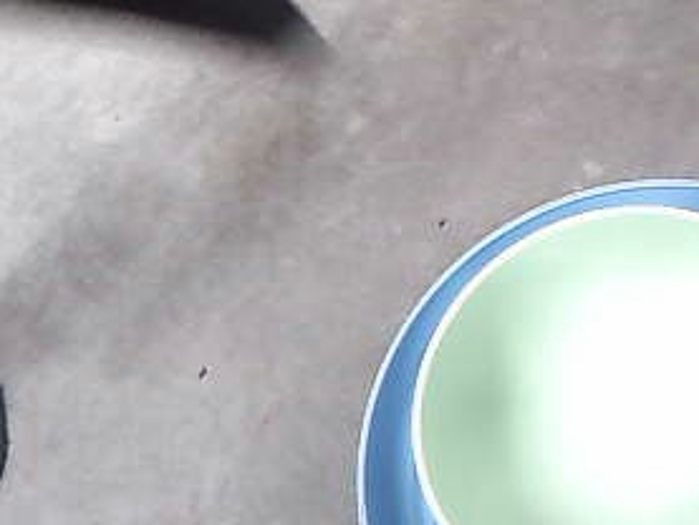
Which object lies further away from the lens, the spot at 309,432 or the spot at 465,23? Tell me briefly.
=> The more distant is the spot at 465,23.
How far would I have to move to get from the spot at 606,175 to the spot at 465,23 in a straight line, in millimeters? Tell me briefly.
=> About 123 mm, straight-line.
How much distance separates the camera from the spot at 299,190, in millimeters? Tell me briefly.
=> 533 mm.
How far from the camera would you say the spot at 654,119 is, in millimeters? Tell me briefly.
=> 471 mm from the camera.
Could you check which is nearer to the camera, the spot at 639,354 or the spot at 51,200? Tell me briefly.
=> The spot at 639,354 is closest.
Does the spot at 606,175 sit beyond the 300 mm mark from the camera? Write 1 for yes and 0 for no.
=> 1
